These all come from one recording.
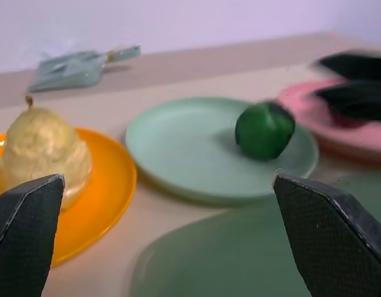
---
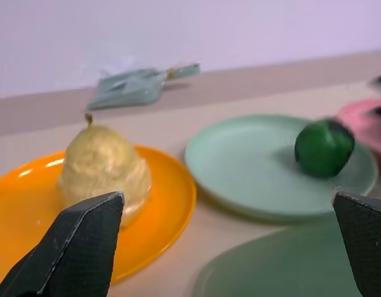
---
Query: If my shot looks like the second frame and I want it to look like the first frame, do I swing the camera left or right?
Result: Right
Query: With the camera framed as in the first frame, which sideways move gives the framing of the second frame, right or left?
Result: Left
